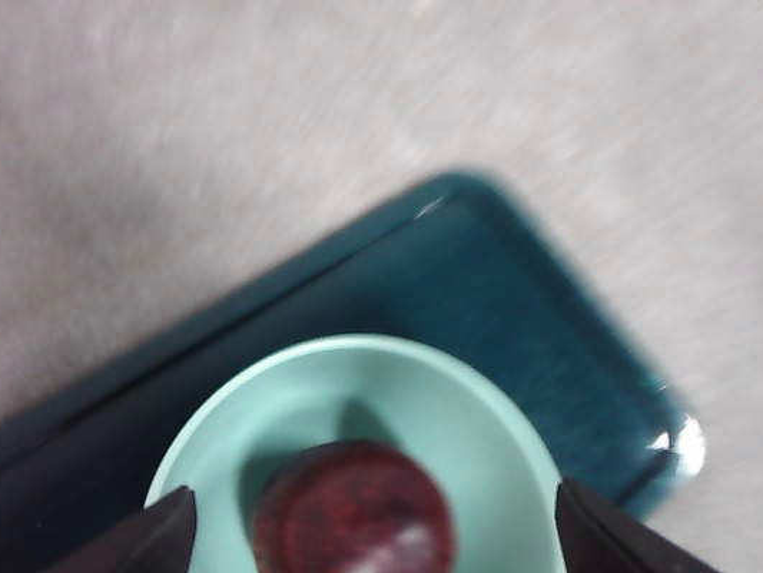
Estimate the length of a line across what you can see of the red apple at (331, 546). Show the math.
True span ≈ 6.2 cm
Edges: (260, 571), (448, 506)
Apparent span = √((448 - 260)² + (571 - 506)²) = 199 px
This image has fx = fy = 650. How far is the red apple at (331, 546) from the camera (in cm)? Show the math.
Depth = focal length · true span / apparent span = 650 · 6.2 / 199 = 20.3 cm
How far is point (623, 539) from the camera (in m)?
0.096
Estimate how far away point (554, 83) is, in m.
0.325
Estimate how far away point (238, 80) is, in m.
0.287
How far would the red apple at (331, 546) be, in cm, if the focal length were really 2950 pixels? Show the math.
Depth = focal length · true span / apparent span = 2950 · 6.2 / 199 = 91.9 cm
